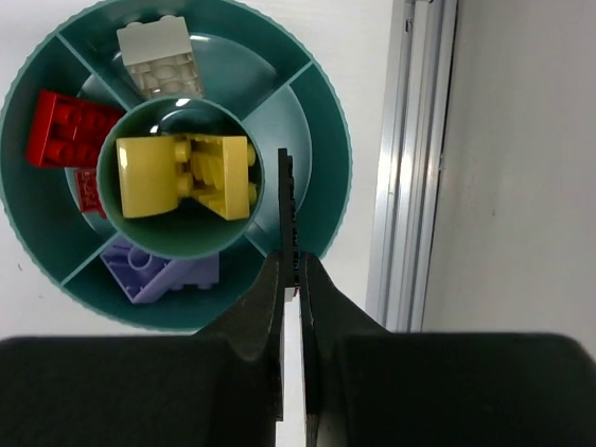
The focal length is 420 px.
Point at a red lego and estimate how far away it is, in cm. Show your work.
Pixel: (70, 129)
Opposite edges: (66, 166), (82, 100)
Size in the image = √((82 − 66)² + (166 − 100)²) = 68 px
True size ≈ 3.0 cm
Depth = focal length × true size / size in the image = 420 × 3.0 / 68 = 18.5 cm
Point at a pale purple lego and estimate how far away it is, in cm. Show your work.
Pixel: (145, 276)
Opposite edges: (106, 266), (214, 285)
Size in the image = √((214 − 106)² + (285 − 266)²) = 110 px
True size ≈ 5.5 cm
Depth = focal length × true size / size in the image = 420 × 5.5 / 110 = 21.0 cm
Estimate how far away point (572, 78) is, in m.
0.220
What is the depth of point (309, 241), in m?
0.212
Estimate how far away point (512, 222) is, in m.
0.264
